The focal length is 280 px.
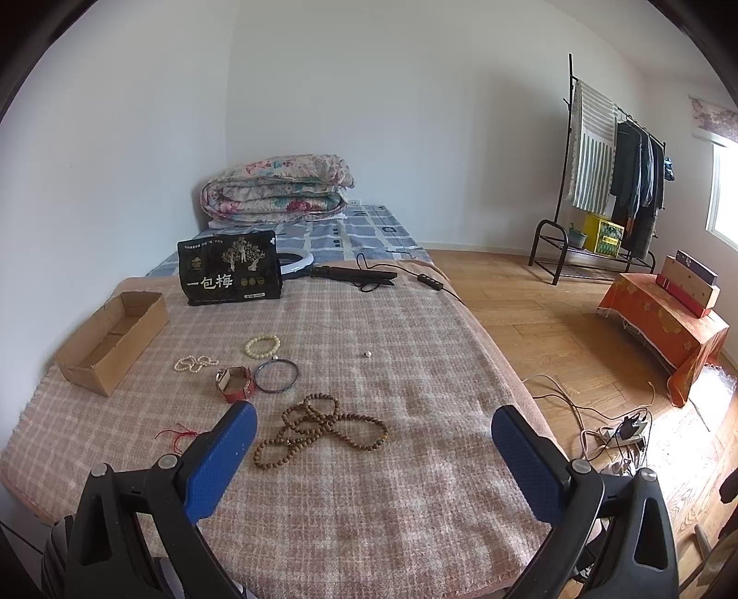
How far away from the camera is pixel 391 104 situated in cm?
137.0

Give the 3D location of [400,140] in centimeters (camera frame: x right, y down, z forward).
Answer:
(18.0, -112.6, 150.8)

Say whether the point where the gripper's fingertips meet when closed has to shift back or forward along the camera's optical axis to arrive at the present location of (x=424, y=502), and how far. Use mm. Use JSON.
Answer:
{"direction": "forward", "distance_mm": 121}

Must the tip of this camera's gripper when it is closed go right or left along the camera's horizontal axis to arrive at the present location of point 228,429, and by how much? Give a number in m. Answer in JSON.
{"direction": "left", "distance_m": 0.051}

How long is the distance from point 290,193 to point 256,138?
0.640 metres

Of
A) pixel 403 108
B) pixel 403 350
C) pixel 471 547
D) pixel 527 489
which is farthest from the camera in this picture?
pixel 403 108

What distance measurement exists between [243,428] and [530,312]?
4.713 ft

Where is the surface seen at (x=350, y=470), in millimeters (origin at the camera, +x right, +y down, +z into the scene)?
(-24, 166, 282)

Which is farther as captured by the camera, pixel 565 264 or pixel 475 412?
pixel 565 264

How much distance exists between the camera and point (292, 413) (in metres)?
0.345

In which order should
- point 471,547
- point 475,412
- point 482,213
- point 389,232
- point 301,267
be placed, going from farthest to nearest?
point 482,213, point 389,232, point 301,267, point 475,412, point 471,547

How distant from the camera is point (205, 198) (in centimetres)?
108.3

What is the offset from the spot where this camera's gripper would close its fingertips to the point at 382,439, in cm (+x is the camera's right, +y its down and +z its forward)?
(1.1, 10.2, 18.1)

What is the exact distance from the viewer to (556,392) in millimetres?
805

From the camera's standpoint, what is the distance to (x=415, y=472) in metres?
0.280

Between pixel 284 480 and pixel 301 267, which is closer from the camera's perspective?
pixel 284 480

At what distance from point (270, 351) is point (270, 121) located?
5.240 feet

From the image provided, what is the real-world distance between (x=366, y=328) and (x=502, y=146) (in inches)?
73.30

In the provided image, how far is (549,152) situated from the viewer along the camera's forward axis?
1.562 metres

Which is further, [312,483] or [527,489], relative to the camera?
[312,483]

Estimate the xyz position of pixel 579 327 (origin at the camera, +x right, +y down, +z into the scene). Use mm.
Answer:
(1048, 34, 1157)

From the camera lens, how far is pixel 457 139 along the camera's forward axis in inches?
60.13

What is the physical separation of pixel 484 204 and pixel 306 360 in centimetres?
186.0

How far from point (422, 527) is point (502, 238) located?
7.020ft

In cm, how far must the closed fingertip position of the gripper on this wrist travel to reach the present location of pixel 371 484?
19.5

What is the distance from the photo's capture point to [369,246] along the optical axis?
3.163 feet

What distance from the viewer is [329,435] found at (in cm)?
32.1
